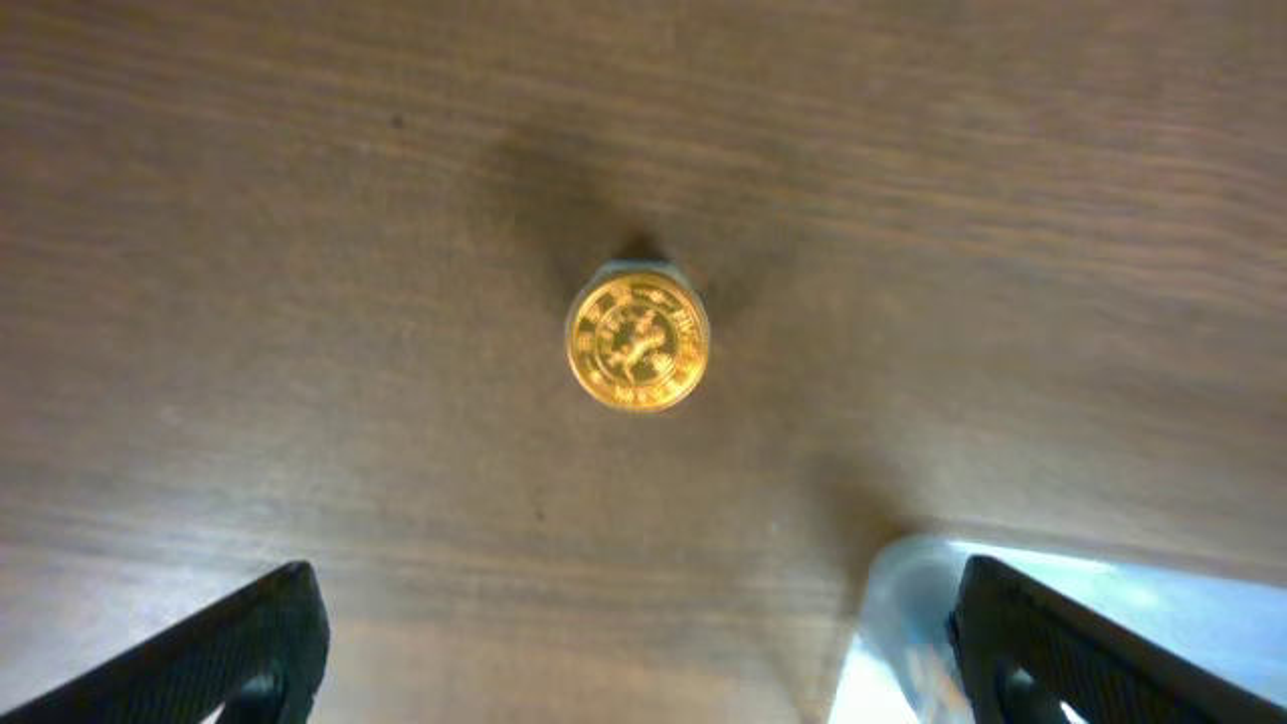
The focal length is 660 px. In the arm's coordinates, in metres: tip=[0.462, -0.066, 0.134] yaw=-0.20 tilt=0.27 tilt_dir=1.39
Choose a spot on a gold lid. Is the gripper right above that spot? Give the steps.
Gold lid: at (636, 324)
Where the gripper would land: (643, 421)
Gap right in the picture ~ -0.003 m
Gap up in the picture ~ 0.028 m
Picture right, in the arm's axes = (cos(yaw), sin(yaw)) = (cos(-0.20), sin(-0.20)) = (0.980, -0.199)
Picture up, in the arm's axes = (-sin(yaw), cos(yaw)) = (0.199, 0.980)
Move = gap right * picture right + gap up * picture up = -0.003 * (0.980, -0.199) + 0.028 * (0.199, 0.980) = (0.003, 0.028) m
Goal = tip + move = (0.462, -0.066) + (0.003, 0.028) = (0.465, -0.038) m
Length of the move = sqrt(0.003**2 + 0.028**2) = 0.028 m
Lined up (within 0.02 m)? 0.028 >= 0.02, so no
